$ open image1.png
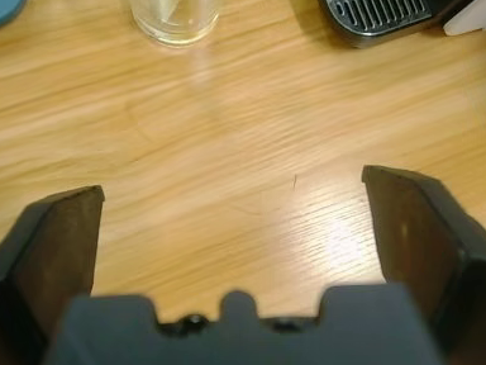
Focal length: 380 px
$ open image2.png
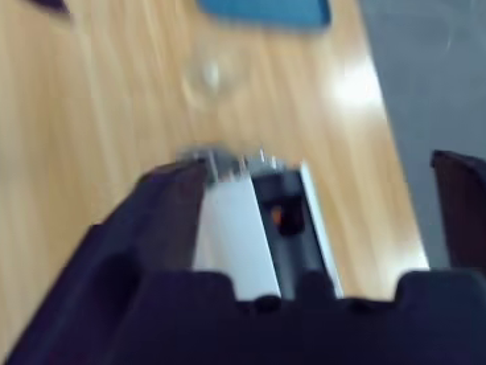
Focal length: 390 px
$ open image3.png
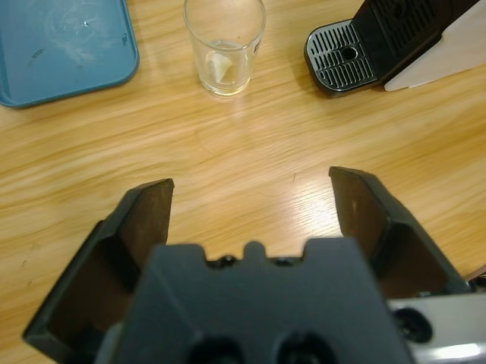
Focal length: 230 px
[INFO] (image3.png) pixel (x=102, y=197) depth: 25.2 centimetres
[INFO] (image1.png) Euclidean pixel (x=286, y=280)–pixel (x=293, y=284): 0.6 centimetres
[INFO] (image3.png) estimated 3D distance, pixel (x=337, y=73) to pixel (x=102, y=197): 30.8 centimetres
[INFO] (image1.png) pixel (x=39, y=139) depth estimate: 25.4 centimetres
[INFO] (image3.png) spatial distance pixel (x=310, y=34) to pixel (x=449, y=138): 23.6 centimetres
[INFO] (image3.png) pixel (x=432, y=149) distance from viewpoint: 30.3 centimetres
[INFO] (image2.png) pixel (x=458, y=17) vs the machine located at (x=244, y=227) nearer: The machine located at (x=244, y=227)
